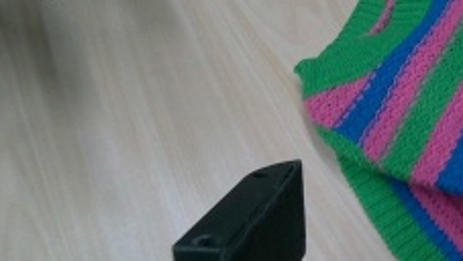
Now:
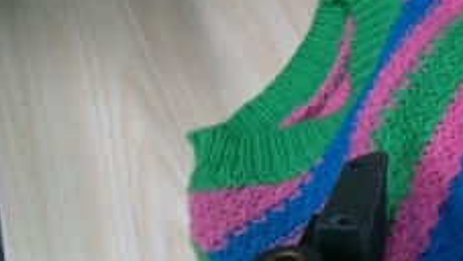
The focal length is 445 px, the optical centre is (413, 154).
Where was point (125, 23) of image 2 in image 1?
[11, 94]
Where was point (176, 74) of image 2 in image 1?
[51, 144]
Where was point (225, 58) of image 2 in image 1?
[94, 134]
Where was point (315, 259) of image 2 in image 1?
on the gripper
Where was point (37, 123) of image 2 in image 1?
out of view
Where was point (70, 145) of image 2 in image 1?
out of view
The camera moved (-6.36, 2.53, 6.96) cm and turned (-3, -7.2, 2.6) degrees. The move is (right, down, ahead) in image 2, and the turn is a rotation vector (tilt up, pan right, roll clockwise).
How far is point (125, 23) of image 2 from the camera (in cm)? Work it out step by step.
In image 1: (11, 94)
Lens distortion: small
With the camera's turn undone = (11, 94) rotated by (3, 7.2, -2.6) degrees = (98, 93)
Disparity in y = 93 - 23 = 70 px
Pixels from centre = 93 - 154 = -61 px
Depth = (focal length * move down - pixels from centre * move ahead) / disparity = (445 * 2.53 - (-61) * 6.96) / 70 = (1125.85 - (-424.56)) / 70 = 1550.41 / 70 = 22.1 cm
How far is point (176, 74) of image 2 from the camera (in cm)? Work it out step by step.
In image 1: (51, 144)
Lens distortion: too large to triangulate
Depth by eye: about 19.7 cm
